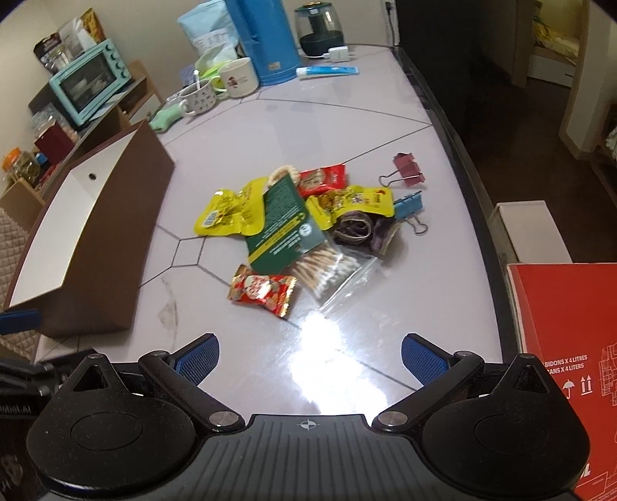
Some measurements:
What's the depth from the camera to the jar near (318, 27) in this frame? Close to 22.8 inches.
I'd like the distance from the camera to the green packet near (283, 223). 12.5 inches from the camera.
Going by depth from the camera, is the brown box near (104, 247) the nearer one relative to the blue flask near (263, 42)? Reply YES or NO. YES
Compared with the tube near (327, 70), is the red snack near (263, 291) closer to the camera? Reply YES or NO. YES
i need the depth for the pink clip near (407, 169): Its depth is about 12.8 inches.
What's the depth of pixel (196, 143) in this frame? It's 20.5 inches away.
